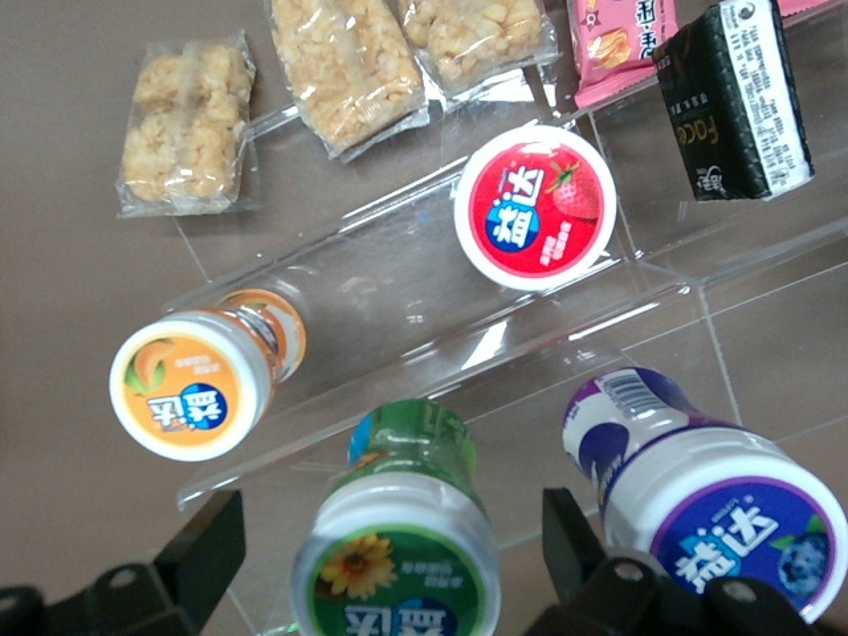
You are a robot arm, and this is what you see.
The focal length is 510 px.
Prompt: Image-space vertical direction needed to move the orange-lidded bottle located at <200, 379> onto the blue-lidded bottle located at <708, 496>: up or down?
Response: down

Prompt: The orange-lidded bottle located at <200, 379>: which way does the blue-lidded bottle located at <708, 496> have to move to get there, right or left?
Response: left

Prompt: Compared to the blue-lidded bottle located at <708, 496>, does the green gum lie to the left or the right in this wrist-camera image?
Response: left

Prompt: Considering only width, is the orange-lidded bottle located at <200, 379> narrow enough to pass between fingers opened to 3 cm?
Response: No

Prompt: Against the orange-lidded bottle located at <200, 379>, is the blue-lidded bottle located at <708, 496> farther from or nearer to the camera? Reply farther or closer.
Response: closer

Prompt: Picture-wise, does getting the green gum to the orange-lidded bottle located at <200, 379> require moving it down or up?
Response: up

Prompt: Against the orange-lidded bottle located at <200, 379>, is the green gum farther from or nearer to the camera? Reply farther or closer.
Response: closer

